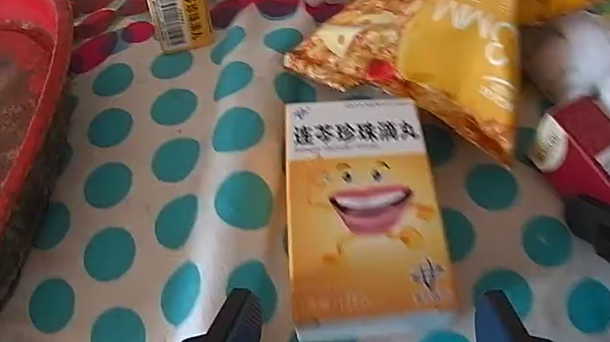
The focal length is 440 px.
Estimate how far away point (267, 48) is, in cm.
21.1
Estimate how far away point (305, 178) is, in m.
0.146
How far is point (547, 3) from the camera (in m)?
0.169
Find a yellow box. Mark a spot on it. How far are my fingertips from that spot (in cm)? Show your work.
Where the fingertips would meet: pixel (365, 292), depth ≈ 13.1 cm
Yellow box: pixel (364, 214), depth ≈ 14.2 cm
Forward = object depth − fingertip depth = 14.2 − 13.1 = 1.1 cm
Right of the fingertips ≈ 0.0 cm
Down from the fingertips ≈ -2.3 cm
Distance = √(forward² + right² + down²) = √(1.1² + 0.0² + (-2.3)²) = 2.5 cm
